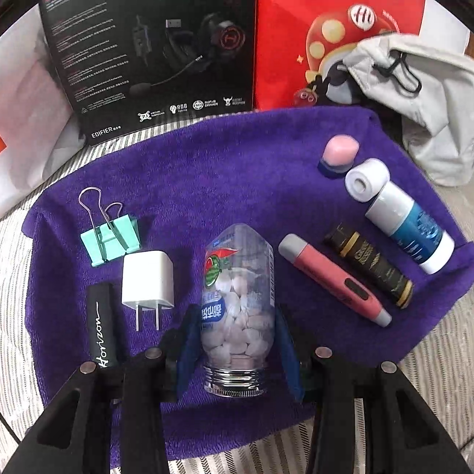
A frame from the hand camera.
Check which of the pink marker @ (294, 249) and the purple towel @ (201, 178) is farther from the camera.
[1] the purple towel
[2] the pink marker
[1] the purple towel
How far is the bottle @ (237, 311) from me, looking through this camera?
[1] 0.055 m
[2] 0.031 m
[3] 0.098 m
[3] 0.098 m
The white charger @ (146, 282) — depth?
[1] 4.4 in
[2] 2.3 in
[1] 4.4 in
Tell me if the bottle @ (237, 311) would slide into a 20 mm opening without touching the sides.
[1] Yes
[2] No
[2] No
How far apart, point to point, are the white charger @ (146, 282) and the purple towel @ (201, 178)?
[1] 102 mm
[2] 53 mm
[1] 102 mm
